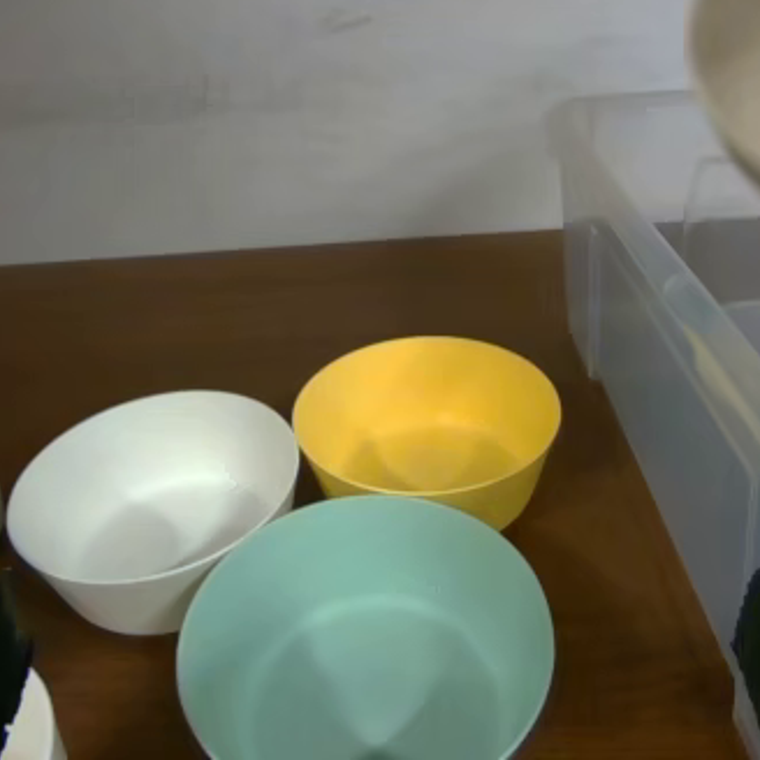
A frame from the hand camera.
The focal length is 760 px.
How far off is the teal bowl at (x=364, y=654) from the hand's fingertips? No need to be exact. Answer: 20 cm
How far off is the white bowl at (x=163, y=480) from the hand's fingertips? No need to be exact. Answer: 29 cm
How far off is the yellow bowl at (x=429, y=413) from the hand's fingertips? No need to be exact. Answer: 30 cm
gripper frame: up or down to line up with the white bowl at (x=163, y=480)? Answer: down
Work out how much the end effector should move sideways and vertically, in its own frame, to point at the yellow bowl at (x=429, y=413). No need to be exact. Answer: 2 cm to the right; 14 cm down
